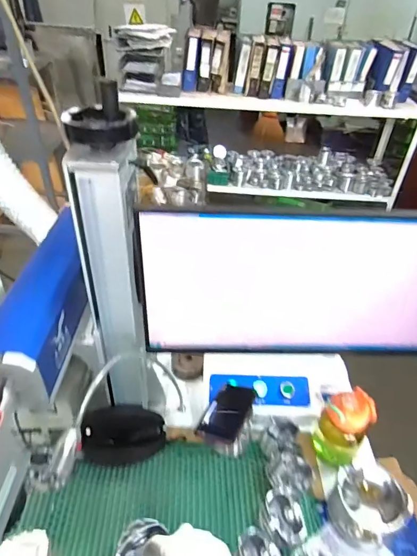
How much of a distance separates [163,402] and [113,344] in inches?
11.01

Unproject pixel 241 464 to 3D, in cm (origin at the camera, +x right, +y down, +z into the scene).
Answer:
(6.4, 36.0, 76.1)

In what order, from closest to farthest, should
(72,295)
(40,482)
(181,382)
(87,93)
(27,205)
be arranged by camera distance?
(72,295)
(40,482)
(27,205)
(181,382)
(87,93)

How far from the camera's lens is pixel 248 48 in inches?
100.43

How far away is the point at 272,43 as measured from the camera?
8.063 ft

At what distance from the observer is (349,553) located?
2.200 feet

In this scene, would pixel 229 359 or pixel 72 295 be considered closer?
pixel 72 295

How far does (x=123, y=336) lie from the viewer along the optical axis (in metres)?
0.670

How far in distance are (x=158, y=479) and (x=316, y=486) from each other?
0.977 feet

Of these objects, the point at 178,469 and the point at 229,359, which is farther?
the point at 229,359

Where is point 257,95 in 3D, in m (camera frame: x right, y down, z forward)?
(0.336, -1.245, 2.690)

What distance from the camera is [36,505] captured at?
0.674m

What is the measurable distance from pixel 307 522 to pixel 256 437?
173 millimetres

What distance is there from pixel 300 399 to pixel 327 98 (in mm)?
2340

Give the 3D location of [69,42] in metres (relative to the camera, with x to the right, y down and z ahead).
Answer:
(-0.826, -1.398, 2.339)

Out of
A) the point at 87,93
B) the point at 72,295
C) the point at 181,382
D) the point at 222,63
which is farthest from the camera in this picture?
the point at 222,63

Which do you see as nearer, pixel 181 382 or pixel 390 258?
pixel 390 258

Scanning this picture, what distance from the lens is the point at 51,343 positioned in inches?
21.96

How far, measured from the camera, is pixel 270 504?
0.672 m

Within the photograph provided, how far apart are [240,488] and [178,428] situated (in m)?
0.179

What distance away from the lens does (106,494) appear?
0.704m

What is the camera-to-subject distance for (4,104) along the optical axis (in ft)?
7.018

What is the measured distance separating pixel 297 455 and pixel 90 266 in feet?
1.719
